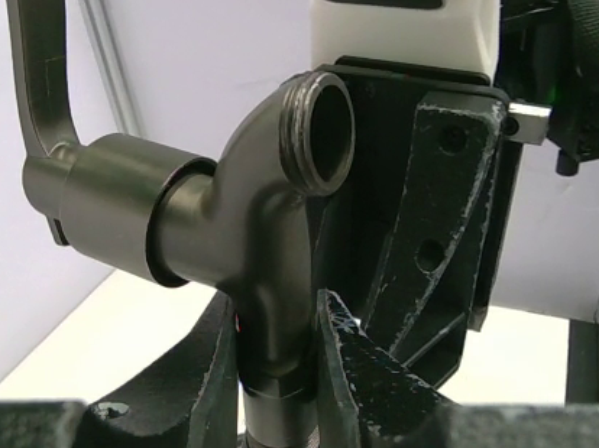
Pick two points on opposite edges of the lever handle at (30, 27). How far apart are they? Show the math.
Physical size ~ 1.1 cm
Opposite edges: (10, 29), (66, 24)
Apparent size = sqrt((66 - 10)**2 + (29 - 24)**2) = 56 px
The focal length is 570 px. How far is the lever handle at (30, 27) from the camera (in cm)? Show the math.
Distance from the camera = focal length * physical size / apparent size = 570 * 1.1 / 56 = 11.2 cm
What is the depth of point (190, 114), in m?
0.88
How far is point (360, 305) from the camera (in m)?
0.19
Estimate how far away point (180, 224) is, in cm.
11.2
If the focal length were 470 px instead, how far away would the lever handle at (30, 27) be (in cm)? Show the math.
Distance from the camera = focal length * physical size / apparent size = 470 * 1.1 / 56 = 9.2 cm
